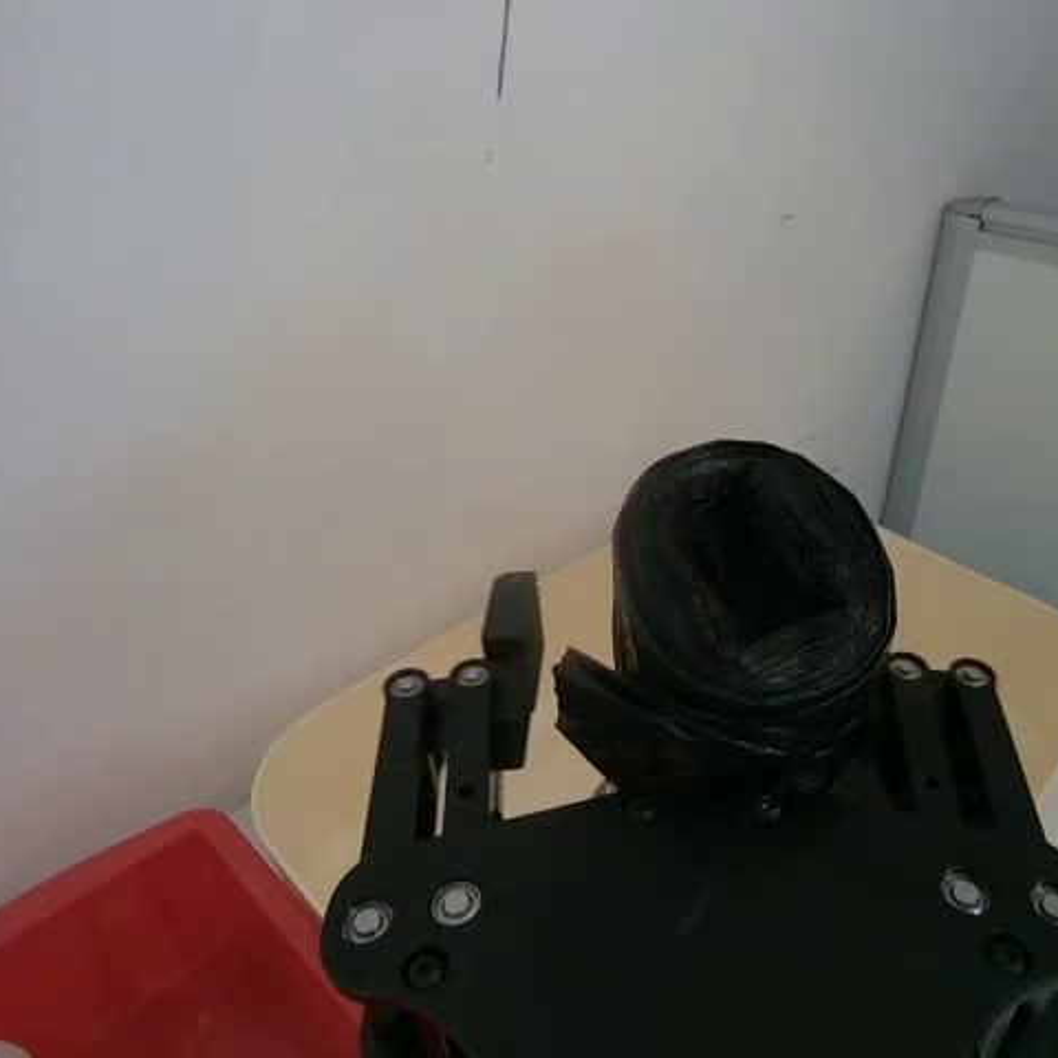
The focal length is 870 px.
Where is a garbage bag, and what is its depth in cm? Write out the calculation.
Position in the image: (757, 594)
Endpoints: (674, 792), (807, 461)
Span in the image = sqrt((807 - 674)**2 + (792 - 461)**2) = 357 px
True span ~ 5.6 cm
Depth = focal length * true span / span in the image = 870 * 5.6 / 357 = 13.6 cm
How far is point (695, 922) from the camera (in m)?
0.103
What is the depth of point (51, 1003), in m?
0.330
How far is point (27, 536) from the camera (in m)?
0.332
